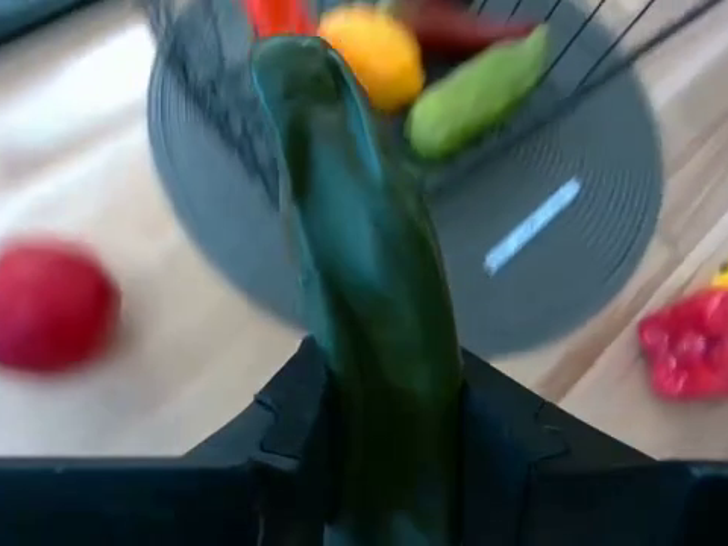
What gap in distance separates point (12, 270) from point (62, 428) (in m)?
0.09

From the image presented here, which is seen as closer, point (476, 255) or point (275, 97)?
point (275, 97)

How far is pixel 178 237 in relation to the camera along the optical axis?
11.62 inches

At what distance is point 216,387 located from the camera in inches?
10.70

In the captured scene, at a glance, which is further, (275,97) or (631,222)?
(631,222)

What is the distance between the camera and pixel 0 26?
31.8 cm

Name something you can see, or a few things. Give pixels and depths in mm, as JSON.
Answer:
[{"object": "dark green vegetable", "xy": [367, 288], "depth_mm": 84}]

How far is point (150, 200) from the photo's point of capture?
0.30 metres

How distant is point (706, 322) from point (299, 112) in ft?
0.90

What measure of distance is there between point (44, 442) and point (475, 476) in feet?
0.84

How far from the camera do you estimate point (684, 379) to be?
11.17 inches

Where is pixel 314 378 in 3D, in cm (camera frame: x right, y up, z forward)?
(-0.8, -1.8, 8.3)

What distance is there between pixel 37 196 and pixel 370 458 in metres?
0.30

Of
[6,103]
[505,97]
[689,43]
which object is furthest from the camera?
[689,43]

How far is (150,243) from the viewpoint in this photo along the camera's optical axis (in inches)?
11.48

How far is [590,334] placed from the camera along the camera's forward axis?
1.032 feet

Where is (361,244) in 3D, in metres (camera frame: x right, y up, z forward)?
(-0.001, 0.005, 0.085)

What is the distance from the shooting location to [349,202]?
0.09 metres
